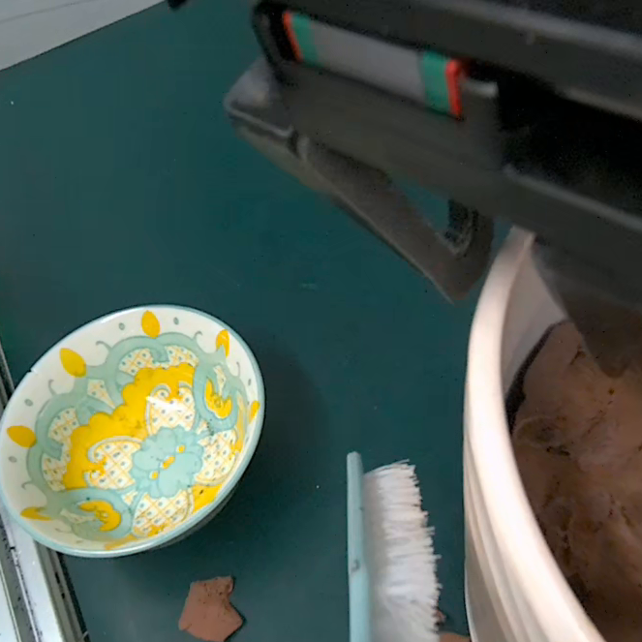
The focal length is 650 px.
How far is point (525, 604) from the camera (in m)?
0.14
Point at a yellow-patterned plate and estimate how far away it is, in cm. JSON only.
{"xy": [133, 418], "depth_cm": 36.2}
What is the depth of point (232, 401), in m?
0.34
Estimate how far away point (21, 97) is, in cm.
55.6
